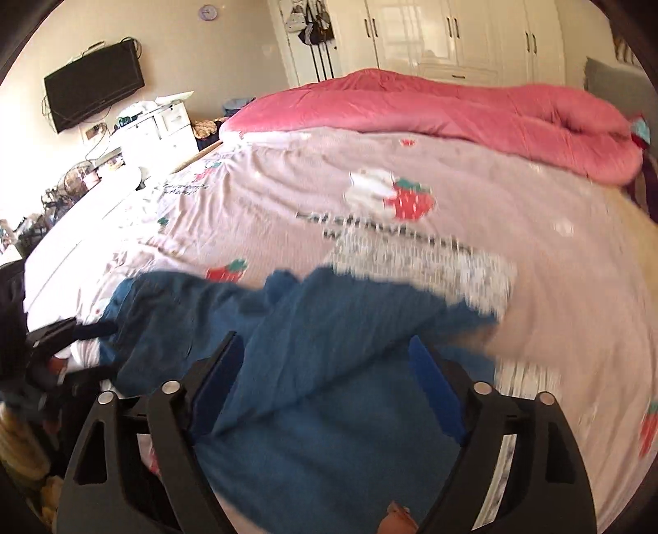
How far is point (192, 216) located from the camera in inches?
17.98

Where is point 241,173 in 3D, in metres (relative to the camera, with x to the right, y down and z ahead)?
(-0.209, -0.240, 0.561)

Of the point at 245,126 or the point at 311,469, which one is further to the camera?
the point at 245,126

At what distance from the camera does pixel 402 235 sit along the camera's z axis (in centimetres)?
30.1

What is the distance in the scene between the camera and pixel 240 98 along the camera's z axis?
2.090m

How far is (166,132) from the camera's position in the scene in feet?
4.147

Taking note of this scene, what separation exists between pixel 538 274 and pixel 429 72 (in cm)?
255.0

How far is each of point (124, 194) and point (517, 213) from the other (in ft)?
5.770

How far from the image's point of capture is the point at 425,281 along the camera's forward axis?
247 millimetres

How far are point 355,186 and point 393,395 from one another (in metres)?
0.332

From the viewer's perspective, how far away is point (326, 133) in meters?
0.614

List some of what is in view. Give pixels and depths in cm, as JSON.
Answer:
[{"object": "pants", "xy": [329, 369], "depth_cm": 18.1}]

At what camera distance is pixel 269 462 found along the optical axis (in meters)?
0.139

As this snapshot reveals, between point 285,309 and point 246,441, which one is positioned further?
point 285,309

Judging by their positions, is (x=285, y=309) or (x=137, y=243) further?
(x=137, y=243)

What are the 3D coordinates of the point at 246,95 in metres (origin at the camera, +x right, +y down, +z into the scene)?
(-0.887, -1.934, 2.189)

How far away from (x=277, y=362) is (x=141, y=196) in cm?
79.6

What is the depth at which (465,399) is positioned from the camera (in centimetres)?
6.5
